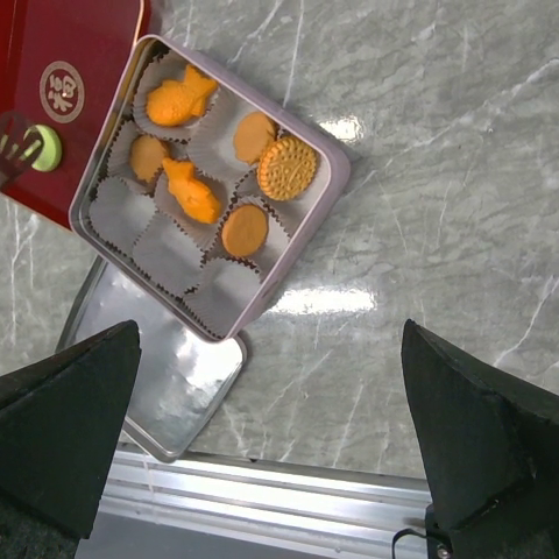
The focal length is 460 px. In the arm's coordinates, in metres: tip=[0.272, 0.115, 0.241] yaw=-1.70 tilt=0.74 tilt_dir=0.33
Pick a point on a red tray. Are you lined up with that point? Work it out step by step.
Red tray: at (56, 52)
Where the gripper would land if it went straight down: (391, 237)
Error right in the image ≈ -0.318 m
Error up in the image ≈ 0.161 m
Image right, in the arm's axes = (cos(yaw), sin(yaw)) = (cos(-1.70), sin(-1.70)) = (-0.129, -0.992)
Image up, in the arm's axes = (-sin(yaw), cos(yaw)) = (0.992, -0.129)
Move = error right × image right + error up × image up = -0.318 × (-0.129, -0.992) + 0.161 × (0.992, -0.129) = (0.201, 0.295) m
Goal = tip + move = (0.272, 0.115) + (0.201, 0.295) = (0.473, 0.410) m
Length of the move = √(0.201² + 0.295²) = 0.357 m
Lined up (within 0.02 m)? 0.357 ≥ 0.02, so no
